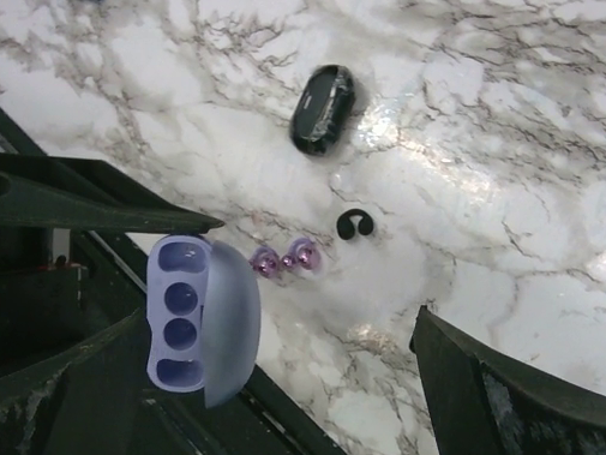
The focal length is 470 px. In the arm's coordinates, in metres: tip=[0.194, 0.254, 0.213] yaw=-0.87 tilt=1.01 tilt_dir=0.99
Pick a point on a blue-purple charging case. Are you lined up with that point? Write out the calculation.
Blue-purple charging case: pixel (204, 307)
Spot straight below the gripper: (409, 308)
Gap right in the image ≈ -0.035 m
Gap up in the image ≈ 0.005 m
Image right, in the arm's axes = (cos(yaw), sin(yaw)) = (cos(-0.87), sin(-0.87)) = (0.645, -0.764)
Image up, in the arm's axes = (-sin(yaw), cos(yaw)) = (0.764, 0.645)
Move = gap right × image right + gap up × image up = -0.035 × (0.645, -0.764) + 0.005 × (0.764, 0.645) = (-0.019, 0.030) m
Goal = tip + move = (0.194, 0.254) + (-0.019, 0.030) = (0.175, 0.284) m
Length of the move = √((-0.019)² + 0.030²) = 0.036 m
Lined up (within 0.02 m)? 0.036 ≥ 0.02, so no
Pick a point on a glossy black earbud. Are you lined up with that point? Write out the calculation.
Glossy black earbud: pixel (346, 228)
Spot straight below the gripper: (409, 308)
Gap right in the image ≈ -0.041 m
Gap up in the image ≈ 0.058 m
Image right, in the arm's axes = (cos(yaw), sin(yaw)) = (cos(-0.87), sin(-0.87)) = (0.645, -0.764)
Image up, in the arm's axes = (-sin(yaw), cos(yaw)) = (0.764, 0.645)
Move = gap right × image right + gap up × image up = -0.041 × (0.645, -0.764) + 0.058 × (0.764, 0.645) = (0.018, 0.069) m
Goal = tip + move = (0.194, 0.254) + (0.018, 0.069) = (0.212, 0.323) m
Length of the move = √(0.018² + 0.069²) = 0.071 m
Lined up (within 0.02 m)? 0.071 ≥ 0.02, so no
